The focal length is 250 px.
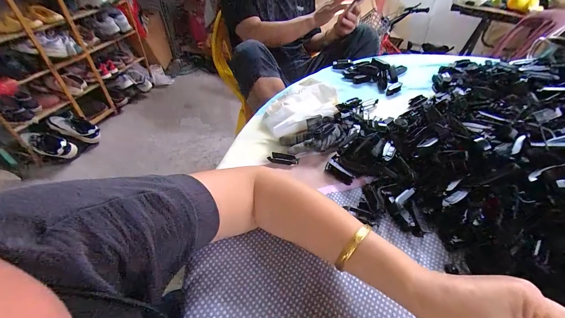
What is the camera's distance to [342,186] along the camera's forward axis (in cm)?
37.9

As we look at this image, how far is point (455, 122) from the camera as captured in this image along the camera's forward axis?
376 mm

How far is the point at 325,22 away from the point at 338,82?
1.521 ft

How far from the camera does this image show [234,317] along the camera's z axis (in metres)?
0.26

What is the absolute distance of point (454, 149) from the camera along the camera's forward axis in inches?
13.84

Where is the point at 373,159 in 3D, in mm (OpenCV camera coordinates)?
(143, 1, 387)

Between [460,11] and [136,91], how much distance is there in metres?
2.59

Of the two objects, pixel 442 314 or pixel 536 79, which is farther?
pixel 536 79

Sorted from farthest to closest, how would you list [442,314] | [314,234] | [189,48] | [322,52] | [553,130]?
[189,48], [322,52], [553,130], [314,234], [442,314]

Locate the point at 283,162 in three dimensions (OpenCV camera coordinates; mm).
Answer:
(1, 6, 414)

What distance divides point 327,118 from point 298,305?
0.32 m

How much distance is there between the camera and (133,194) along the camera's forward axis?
21.0 centimetres

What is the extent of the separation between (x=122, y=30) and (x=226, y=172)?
2.49 m

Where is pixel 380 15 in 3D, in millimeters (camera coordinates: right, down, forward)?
(740, -1084, 1863)

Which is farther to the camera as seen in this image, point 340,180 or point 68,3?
point 68,3

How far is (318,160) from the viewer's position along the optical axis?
0.42m

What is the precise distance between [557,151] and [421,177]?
0.16 m

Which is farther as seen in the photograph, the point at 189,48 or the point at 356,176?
the point at 189,48

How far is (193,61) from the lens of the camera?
2.64 meters

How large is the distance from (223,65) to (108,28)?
174.5 centimetres

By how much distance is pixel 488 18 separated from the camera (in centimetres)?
164.1

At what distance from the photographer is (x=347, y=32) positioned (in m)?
1.01

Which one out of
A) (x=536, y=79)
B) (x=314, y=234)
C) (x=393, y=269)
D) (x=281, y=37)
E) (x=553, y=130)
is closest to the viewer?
(x=393, y=269)
